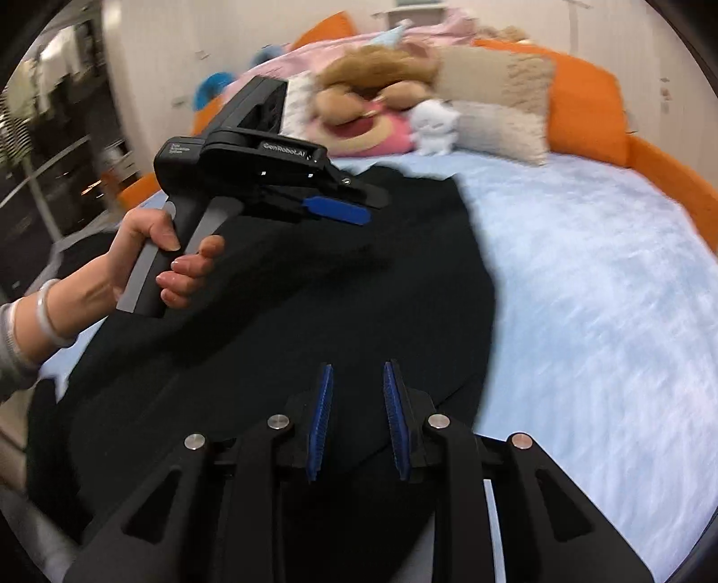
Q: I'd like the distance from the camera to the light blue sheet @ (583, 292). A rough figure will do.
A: around 22 cm
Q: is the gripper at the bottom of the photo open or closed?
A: it's open
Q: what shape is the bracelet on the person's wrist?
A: round, like a ring
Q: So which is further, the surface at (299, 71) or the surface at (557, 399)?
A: the surface at (299, 71)
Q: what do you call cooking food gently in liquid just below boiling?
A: simmering
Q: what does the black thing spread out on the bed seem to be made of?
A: it looks like it's made of soft fabric.
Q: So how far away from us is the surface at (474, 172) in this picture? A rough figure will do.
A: around 54 cm
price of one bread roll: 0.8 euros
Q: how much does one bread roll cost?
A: 0.8 euros
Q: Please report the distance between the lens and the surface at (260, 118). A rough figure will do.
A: around 19 cm
